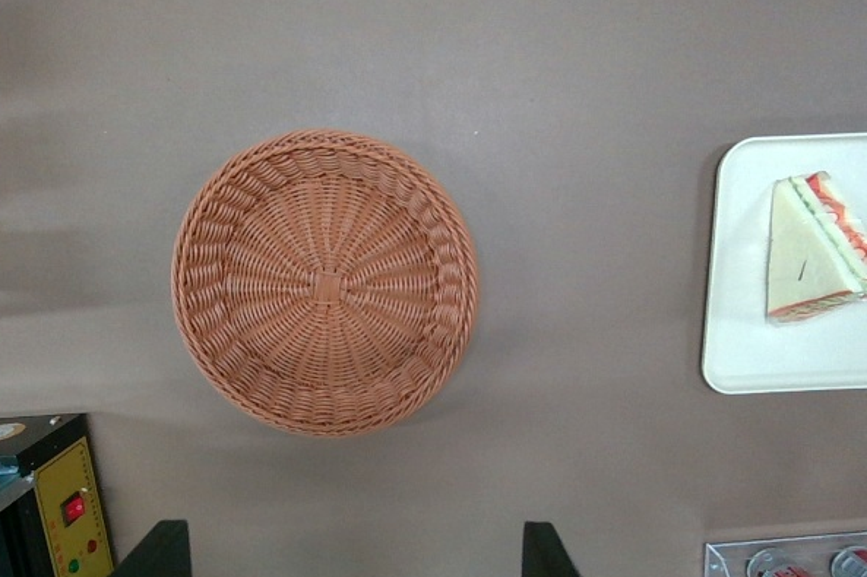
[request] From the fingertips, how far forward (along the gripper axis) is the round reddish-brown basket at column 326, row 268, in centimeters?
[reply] roughly 43.0 centimetres
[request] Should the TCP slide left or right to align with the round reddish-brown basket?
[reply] left
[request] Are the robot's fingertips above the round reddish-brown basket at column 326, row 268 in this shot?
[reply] no
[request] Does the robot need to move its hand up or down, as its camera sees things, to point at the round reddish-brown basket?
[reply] up
